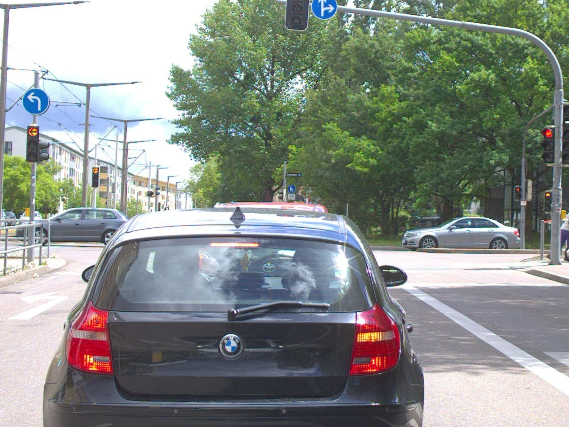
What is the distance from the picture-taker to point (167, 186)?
66.5 meters

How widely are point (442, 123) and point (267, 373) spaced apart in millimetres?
50959

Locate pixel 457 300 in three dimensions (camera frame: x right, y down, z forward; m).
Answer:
(2.63, 1.31, 19.67)

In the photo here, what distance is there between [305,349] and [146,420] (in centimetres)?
70

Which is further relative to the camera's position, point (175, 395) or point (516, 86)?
point (516, 86)

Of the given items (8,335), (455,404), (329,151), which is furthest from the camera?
(329,151)

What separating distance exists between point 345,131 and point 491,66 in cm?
830

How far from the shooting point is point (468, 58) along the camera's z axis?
62117 millimetres

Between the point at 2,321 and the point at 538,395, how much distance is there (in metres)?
7.62

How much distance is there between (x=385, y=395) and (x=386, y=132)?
207 ft

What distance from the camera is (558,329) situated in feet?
50.3

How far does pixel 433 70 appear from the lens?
5983 cm

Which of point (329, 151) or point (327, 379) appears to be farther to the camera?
point (329, 151)

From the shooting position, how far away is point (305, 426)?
5.30 metres

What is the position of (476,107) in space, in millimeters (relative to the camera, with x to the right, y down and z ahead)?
(8887, -4878, 60020)

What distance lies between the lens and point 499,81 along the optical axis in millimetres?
55587

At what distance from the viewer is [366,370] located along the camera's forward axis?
17.8ft

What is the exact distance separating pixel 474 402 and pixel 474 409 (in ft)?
0.93

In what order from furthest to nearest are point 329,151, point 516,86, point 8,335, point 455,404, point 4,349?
point 329,151 > point 516,86 > point 8,335 > point 4,349 > point 455,404

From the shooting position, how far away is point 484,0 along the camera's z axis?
58883mm

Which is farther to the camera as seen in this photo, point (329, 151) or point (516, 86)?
point (329, 151)

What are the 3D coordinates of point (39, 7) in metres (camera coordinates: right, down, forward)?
(-10.01, -8.37, 53.10)

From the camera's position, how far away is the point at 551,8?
59589 mm
